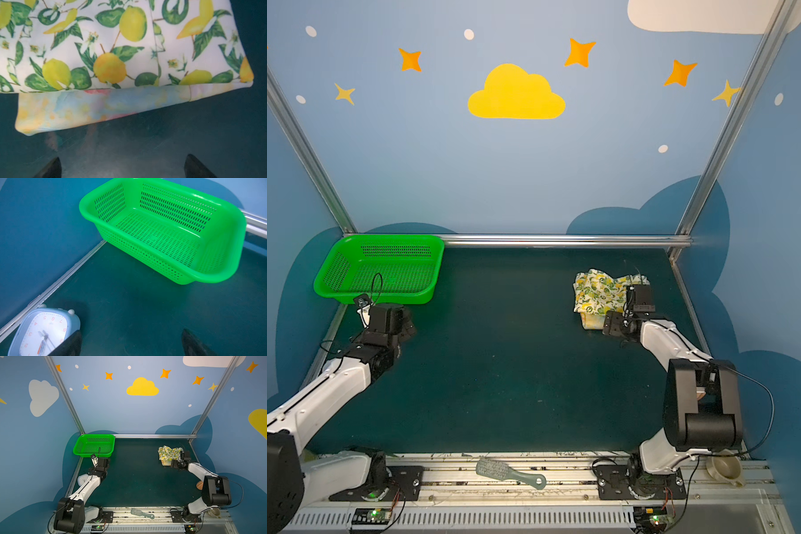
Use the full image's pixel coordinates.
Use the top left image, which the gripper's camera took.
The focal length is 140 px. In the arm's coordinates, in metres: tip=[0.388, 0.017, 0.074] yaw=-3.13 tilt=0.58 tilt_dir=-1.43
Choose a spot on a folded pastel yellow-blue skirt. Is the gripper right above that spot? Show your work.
Folded pastel yellow-blue skirt: pixel (92, 107)
Where the gripper would land: (123, 144)
Offset right in the image: about -0.028 m
Offset up in the image: about 0.039 m
Image right, in the arm's axes = (cos(yaw), sin(yaw)) = (cos(-3.13), sin(-3.13)) = (-1.000, -0.012)
Image up, in the arm's axes = (-sin(yaw), cos(yaw)) = (0.012, -1.000)
Move = offset right * image right + offset up * image up = -0.028 * (-1.000, -0.012) + 0.039 * (0.012, -1.000) = (0.028, -0.039) m
New position = tip + move = (0.388, 0.017) + (0.028, -0.039) = (0.416, -0.022) m
Distance to move = sqrt(0.028^2 + (-0.039)^2) = 0.048 m
Lined up (within 0.02 m)? 0.048 >= 0.02, so no
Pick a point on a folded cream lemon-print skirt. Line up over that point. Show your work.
Folded cream lemon-print skirt: pixel (109, 30)
Where the gripper would land: (123, 144)
Offset right in the image: about -0.009 m
Offset up in the image: about 0.096 m
Image right, in the arm's axes = (cos(yaw), sin(yaw)) = (cos(-3.13), sin(-3.13)) = (-1.000, -0.012)
Image up, in the arm's axes = (-sin(yaw), cos(yaw)) = (0.012, -1.000)
Move = offset right * image right + offset up * image up = -0.009 * (-1.000, -0.012) + 0.096 * (0.012, -1.000) = (0.010, -0.096) m
New position = tip + move = (0.388, 0.017) + (0.010, -0.096) = (0.398, -0.079) m
Distance to move = sqrt(0.010^2 + (-0.096)^2) = 0.097 m
Lined up before the move (within 0.02 m)? 0.097 >= 0.02, so no
